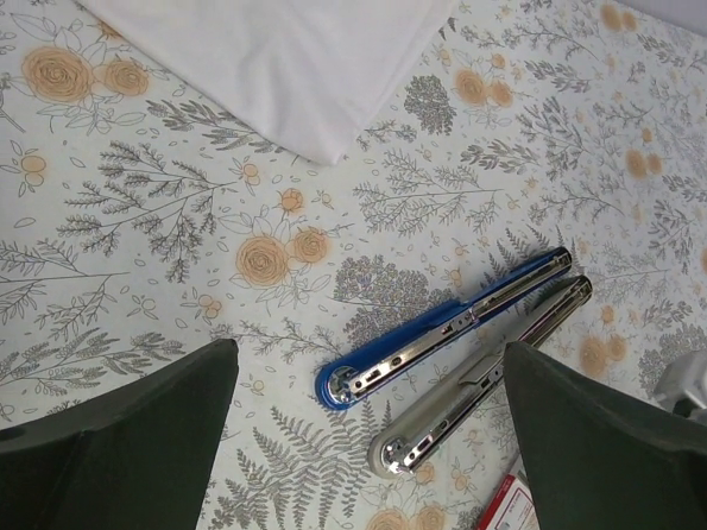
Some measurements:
Q: Robot self-check: advance 470mm in gripper direction; still short of the white cloth at (307, 69)? True or false?
A: false
Q: What lateral offset do the fingertips have to make up to be aligned with the white cloth at (307, 69)? In mm, please.
A: left by 53
